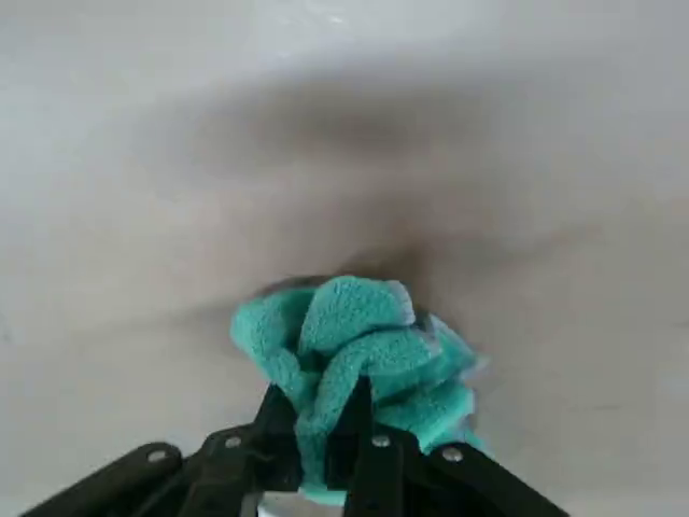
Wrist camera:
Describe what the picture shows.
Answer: A black gripper holds a bunched-up teal cloth over a plain, pale surface with soft shadows on it.
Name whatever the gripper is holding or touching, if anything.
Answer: A teal terry cloth
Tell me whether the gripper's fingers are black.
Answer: Yes, the gripper's fingers are black.
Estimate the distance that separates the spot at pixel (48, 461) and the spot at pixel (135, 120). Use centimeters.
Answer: 22.1
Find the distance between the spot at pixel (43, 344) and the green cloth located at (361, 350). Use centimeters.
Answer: 17.4
